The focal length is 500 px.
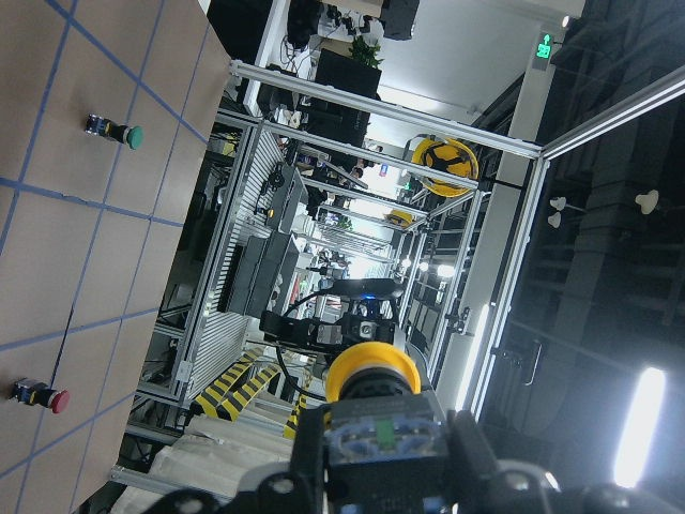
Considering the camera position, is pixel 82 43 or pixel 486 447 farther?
pixel 82 43

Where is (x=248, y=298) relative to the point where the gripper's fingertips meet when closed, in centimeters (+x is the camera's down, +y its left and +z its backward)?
(11.2, 43.0, -198.4)

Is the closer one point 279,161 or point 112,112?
point 112,112

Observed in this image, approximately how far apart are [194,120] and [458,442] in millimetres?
1247

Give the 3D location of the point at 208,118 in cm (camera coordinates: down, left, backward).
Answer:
(-37.7, 36.7, -132.9)

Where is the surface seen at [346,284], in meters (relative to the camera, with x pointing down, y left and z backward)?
(0.030, -0.001, -0.598)

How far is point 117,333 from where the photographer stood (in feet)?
3.742

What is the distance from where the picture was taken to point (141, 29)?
2.852 feet

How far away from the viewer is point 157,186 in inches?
44.73

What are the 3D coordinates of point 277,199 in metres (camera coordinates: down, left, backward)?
(-0.300, 0.342, -2.507)

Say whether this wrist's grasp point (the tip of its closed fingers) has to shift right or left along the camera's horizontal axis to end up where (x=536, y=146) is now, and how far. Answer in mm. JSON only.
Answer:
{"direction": "right", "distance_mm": 515}

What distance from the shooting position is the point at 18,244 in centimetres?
70.6

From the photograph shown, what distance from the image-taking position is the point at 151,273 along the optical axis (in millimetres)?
1250

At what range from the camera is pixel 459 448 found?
4.76 inches

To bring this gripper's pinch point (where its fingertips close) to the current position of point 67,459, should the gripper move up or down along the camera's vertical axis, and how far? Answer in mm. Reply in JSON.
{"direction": "down", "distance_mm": 374}

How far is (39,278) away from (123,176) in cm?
26.7

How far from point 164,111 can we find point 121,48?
0.766 ft

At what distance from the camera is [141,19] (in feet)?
2.822

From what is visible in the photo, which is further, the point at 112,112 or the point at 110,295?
the point at 110,295

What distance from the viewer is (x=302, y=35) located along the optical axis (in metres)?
2.282

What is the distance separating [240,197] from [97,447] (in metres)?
1.050

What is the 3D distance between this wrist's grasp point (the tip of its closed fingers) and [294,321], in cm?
34.2

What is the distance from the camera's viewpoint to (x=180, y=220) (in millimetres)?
1342

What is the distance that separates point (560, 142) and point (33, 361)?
49.36 inches

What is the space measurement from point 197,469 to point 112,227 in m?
1.896

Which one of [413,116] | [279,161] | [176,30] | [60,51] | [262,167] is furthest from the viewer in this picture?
[279,161]

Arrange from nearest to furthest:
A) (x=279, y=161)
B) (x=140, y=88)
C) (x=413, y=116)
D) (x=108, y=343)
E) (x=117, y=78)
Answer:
1. (x=117, y=78)
2. (x=140, y=88)
3. (x=108, y=343)
4. (x=413, y=116)
5. (x=279, y=161)
